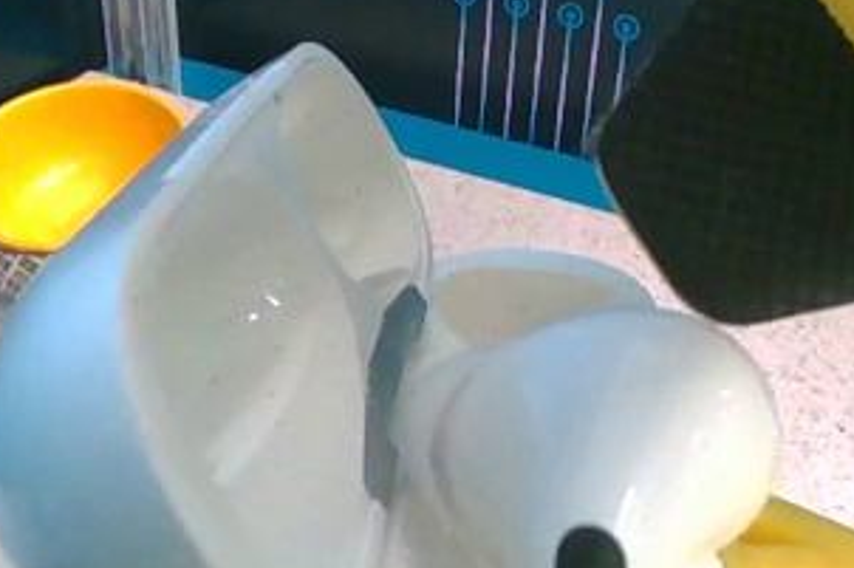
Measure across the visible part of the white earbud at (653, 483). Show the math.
Physical span ≈ 1.7 cm
Endpoints: (479, 562), (778, 428)
Span in the image = √((778 - 479)² + (562 - 428)²) = 328 px
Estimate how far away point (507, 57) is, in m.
0.726
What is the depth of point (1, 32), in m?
0.716
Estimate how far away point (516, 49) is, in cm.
72.1
